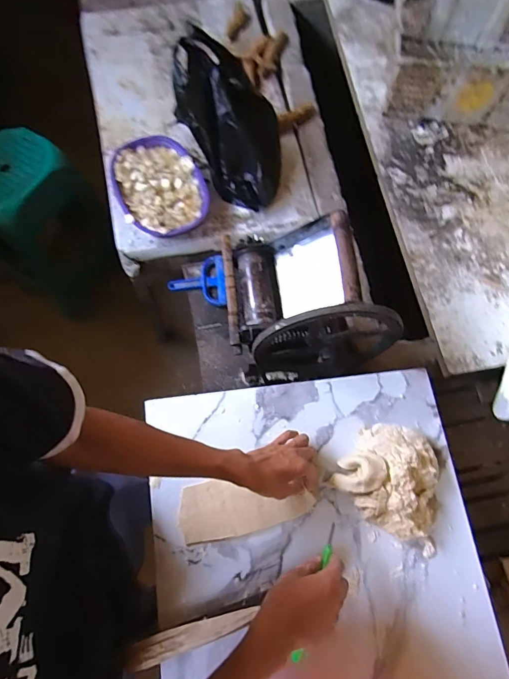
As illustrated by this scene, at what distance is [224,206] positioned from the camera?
3.689 ft

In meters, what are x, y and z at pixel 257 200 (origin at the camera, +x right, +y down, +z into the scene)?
(0.006, -0.343, 1.117)

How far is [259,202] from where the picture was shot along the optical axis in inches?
44.09

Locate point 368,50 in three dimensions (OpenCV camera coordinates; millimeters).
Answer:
(337, -831, 1359)

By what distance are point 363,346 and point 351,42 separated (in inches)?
41.81

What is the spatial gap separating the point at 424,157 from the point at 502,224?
28.0 centimetres

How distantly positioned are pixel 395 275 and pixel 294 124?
545mm

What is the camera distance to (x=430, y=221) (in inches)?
44.06

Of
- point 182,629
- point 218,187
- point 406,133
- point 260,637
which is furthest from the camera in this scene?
point 406,133

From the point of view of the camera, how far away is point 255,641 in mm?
364

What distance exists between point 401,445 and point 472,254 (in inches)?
26.82

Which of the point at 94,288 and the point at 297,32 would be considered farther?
the point at 94,288

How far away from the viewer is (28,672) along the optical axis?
27.3 cm

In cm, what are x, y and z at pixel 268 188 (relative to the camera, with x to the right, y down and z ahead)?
(3.4, -36.4, 109.7)

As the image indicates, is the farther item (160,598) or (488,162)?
(488,162)

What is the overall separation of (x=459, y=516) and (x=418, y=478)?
0.369 feet

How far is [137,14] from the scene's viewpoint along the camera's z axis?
144.4 cm

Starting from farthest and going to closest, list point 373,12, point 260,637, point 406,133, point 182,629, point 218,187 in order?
point 373,12, point 406,133, point 218,187, point 182,629, point 260,637

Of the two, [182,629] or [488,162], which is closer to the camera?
[182,629]

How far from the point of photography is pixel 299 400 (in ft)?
2.23

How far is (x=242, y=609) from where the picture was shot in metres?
0.51

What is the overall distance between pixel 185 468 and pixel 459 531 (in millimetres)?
455

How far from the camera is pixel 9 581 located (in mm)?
270
